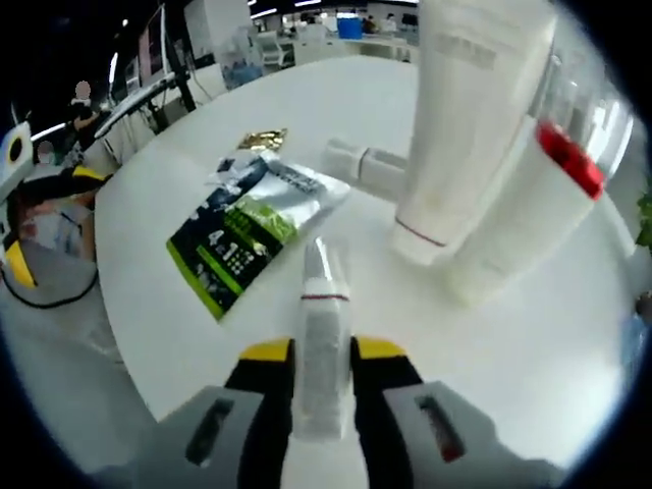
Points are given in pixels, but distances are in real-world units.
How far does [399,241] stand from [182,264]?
0.603ft

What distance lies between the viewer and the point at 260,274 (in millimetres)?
154

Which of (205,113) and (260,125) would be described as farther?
(205,113)

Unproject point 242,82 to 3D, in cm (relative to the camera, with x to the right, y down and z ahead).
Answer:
(-132.4, -265.4, 257.7)

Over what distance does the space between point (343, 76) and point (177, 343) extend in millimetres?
635

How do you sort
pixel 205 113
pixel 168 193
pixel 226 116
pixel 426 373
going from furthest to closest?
pixel 205 113, pixel 226 116, pixel 168 193, pixel 426 373

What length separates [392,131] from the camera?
0.26m

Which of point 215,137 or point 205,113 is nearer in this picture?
point 215,137

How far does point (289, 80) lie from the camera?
0.45m

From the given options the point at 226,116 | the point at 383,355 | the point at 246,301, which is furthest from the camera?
the point at 226,116

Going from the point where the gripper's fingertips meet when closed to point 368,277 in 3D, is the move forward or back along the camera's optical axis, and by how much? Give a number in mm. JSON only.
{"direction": "forward", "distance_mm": 21}

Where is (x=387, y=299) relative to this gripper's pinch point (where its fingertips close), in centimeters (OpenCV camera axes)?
(3.3, -1.7, 1.1)

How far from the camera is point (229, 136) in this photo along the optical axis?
0.932 feet

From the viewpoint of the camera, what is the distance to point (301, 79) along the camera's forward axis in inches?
17.39

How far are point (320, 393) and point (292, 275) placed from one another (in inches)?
3.39

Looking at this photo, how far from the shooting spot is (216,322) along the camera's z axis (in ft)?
0.44

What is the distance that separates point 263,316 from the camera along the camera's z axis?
138 mm

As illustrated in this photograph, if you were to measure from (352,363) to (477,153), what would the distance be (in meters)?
0.11

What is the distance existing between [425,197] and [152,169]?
1.349 feet

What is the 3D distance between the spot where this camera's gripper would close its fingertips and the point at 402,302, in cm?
4.7

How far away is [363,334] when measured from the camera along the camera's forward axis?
12.7cm

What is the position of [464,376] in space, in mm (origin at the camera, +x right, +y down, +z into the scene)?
(97, 92, 101)

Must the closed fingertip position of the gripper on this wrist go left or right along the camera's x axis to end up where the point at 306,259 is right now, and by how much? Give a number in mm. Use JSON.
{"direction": "left", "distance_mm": 22}

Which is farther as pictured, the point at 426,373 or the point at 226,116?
the point at 226,116

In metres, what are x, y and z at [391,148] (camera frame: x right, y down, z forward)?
(0.083, -0.116, 0.233)

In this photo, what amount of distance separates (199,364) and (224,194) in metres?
0.16

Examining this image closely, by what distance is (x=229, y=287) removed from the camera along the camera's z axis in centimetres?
14.8
